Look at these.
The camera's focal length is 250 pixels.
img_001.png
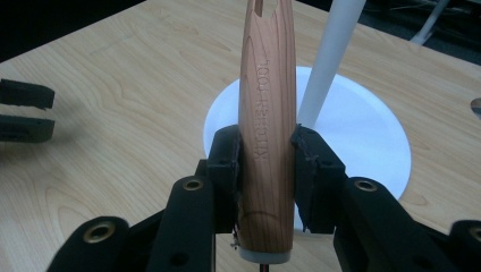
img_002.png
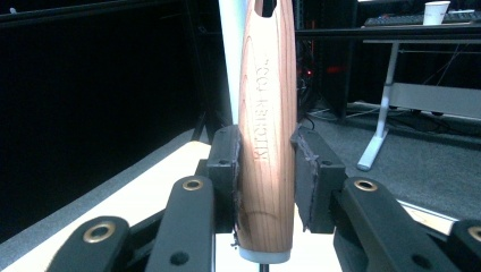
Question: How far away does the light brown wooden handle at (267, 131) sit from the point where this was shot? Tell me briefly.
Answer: Roughly 9.2 cm from the viewpoint.

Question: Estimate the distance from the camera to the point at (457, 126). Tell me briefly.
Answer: It's 162.2 cm away.

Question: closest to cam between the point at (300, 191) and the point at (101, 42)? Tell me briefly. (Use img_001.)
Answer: Going with the point at (300, 191).

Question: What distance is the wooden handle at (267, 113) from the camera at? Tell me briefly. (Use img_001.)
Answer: Approximately 9.1 cm.

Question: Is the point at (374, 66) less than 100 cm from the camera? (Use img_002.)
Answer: No

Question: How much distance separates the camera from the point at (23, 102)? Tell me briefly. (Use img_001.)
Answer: 24.4 cm or so.

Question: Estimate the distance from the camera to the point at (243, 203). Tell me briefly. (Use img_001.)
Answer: I'd estimate 9.2 cm.

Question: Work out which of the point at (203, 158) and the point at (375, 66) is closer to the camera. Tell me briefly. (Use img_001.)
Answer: The point at (203, 158) is closer.

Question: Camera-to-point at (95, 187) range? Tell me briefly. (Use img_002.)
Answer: Its depth is about 128.8 cm.

